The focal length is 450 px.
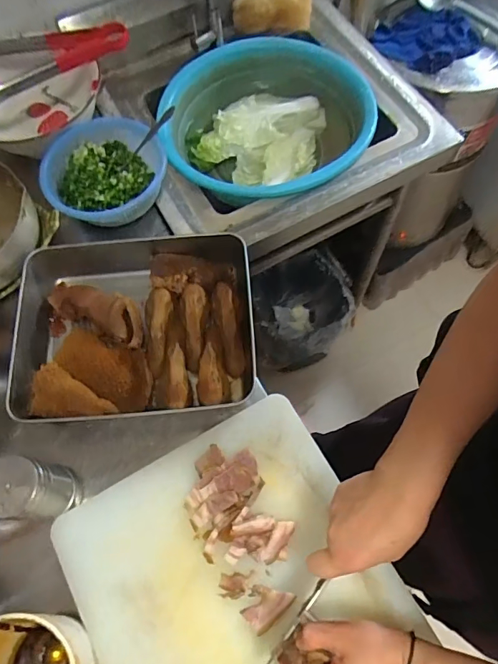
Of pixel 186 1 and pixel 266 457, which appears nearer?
pixel 266 457

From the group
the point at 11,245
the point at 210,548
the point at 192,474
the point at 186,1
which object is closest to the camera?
the point at 210,548

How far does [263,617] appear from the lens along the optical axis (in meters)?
0.454

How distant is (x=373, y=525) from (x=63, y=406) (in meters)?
0.385

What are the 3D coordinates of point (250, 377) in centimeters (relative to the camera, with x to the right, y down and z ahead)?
(0.2, 6.2, 60.5)

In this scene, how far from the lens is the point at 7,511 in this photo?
44.2 cm

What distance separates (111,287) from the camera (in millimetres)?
669

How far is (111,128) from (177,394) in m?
0.435

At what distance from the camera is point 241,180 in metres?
0.814

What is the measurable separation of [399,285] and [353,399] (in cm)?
39.5

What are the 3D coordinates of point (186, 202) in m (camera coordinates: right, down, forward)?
(-0.098, -0.201, 0.717)

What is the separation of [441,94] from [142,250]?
0.669 m

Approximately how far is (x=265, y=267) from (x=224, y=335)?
31.1 cm

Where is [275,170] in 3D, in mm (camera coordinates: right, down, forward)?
(49, -287, 814)

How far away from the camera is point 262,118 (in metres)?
0.862

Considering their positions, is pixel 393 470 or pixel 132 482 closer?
pixel 393 470

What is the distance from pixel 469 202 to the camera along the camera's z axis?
1.243 m

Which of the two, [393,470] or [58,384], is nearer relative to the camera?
[393,470]

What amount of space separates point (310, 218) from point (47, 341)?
0.432 m

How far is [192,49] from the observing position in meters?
0.849

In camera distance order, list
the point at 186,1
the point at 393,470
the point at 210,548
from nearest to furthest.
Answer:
the point at 393,470
the point at 210,548
the point at 186,1

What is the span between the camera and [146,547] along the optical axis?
0.493 m

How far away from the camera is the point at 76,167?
675mm
